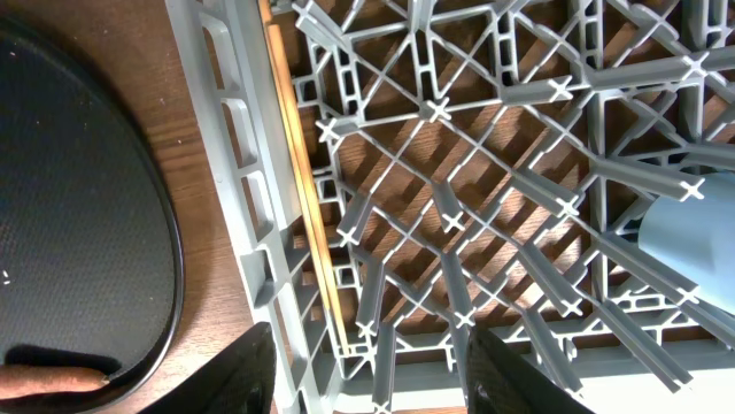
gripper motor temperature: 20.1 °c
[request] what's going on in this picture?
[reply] a gripper's dark fingers are over a grey plastic rack or basket holding a thin wooden stick and a light-blue object, next to a round black plate or tray on a brown wooden surface.
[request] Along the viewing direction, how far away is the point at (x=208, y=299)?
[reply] ~321 millimetres
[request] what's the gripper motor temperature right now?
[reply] 20.1 °c
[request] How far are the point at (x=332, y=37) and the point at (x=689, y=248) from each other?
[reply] ~230 millimetres
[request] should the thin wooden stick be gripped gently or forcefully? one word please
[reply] gently
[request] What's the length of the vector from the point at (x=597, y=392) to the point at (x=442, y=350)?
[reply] ~116 millimetres
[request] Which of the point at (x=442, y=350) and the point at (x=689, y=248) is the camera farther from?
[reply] The point at (x=442, y=350)
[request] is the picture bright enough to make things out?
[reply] yes, it's well lit
